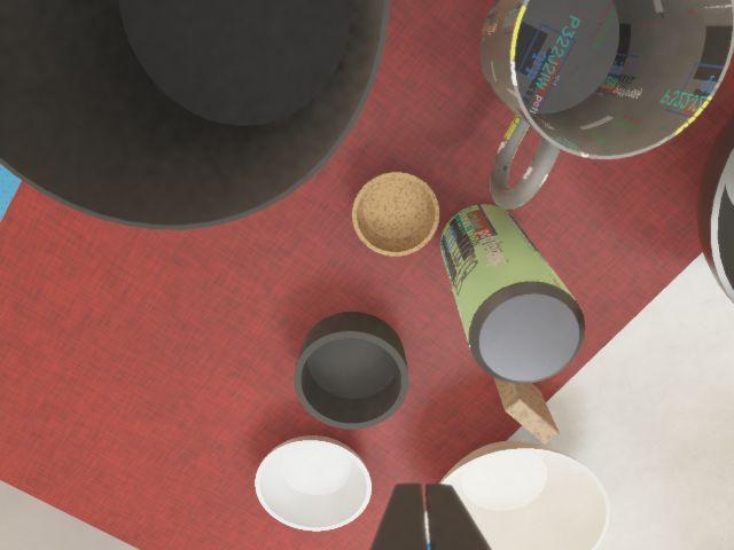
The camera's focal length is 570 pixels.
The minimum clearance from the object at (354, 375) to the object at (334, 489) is 22mm.
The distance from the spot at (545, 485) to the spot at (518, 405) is 130mm.
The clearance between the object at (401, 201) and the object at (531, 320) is 8mm.
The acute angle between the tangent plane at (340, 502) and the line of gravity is 40°.
